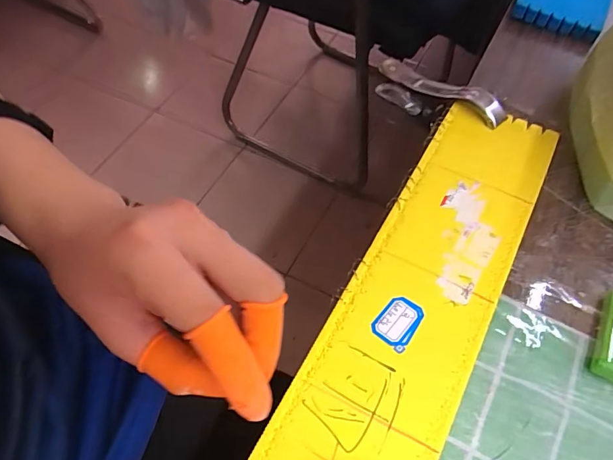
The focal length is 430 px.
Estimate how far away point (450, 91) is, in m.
0.344
